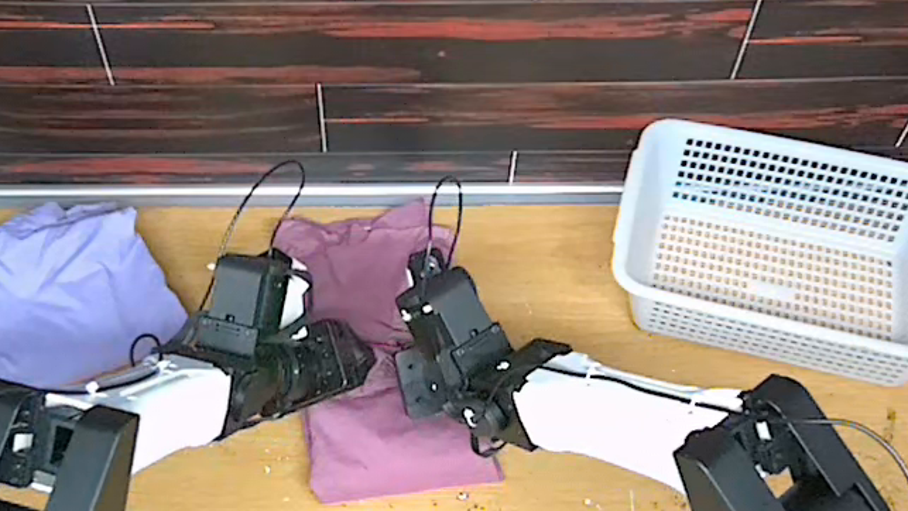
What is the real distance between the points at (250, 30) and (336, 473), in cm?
46.3
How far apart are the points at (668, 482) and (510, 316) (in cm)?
47.9
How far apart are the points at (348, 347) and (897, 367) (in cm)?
53.5
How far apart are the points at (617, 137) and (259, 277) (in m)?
0.515
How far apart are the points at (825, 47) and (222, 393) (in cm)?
74.7
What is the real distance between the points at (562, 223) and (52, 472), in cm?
75.4
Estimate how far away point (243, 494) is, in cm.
98.9
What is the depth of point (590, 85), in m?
1.128
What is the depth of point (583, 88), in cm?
113.3
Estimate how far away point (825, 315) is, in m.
1.110
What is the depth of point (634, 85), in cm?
113.0
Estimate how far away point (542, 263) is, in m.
1.175
